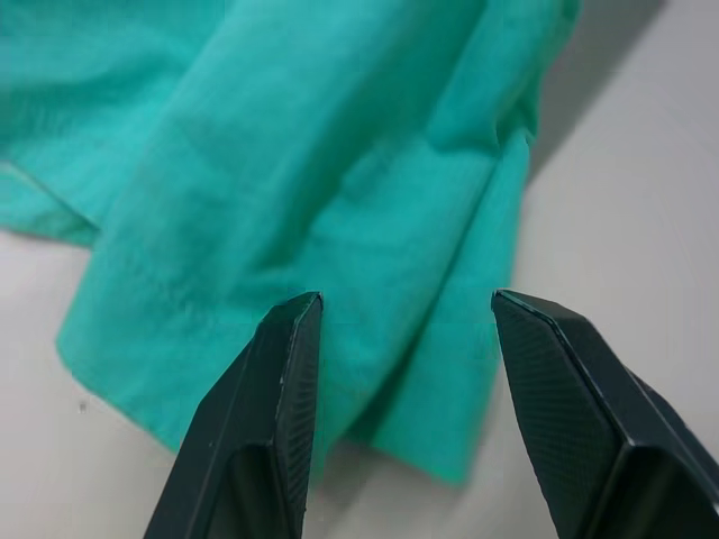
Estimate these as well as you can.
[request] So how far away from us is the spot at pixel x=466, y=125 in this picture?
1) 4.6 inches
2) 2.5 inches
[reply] 1
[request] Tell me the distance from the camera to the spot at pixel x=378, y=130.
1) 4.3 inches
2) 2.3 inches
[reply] 1
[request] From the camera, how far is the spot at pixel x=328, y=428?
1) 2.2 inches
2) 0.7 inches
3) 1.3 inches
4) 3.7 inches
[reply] 4
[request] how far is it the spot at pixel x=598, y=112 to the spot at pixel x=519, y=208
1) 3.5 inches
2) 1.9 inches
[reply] 2
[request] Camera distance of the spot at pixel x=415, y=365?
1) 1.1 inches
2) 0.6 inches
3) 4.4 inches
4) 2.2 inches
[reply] 3
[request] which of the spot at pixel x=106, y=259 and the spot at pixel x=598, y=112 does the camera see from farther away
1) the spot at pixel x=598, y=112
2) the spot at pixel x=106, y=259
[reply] 1
